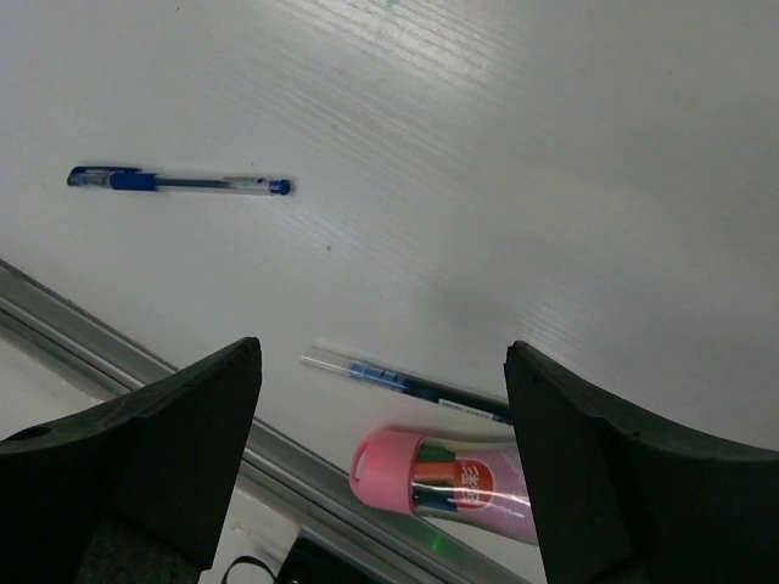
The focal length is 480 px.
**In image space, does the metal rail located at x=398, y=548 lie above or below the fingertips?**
below

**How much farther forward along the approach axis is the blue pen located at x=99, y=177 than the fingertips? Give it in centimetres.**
14.7 centimetres

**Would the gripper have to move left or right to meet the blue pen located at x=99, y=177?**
left

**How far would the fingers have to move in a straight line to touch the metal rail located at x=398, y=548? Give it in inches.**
9.5 inches

